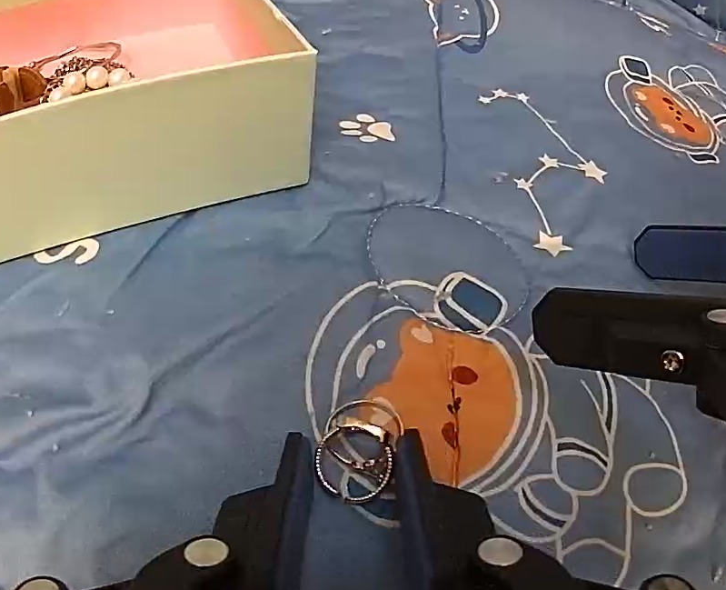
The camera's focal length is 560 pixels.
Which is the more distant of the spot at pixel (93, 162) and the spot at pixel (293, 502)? the spot at pixel (93, 162)
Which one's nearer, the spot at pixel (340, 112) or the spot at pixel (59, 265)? the spot at pixel (59, 265)
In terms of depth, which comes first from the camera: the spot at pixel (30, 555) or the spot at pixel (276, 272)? the spot at pixel (30, 555)
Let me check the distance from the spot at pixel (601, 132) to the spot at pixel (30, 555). 26.8 cm
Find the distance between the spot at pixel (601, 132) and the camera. 23.8 cm
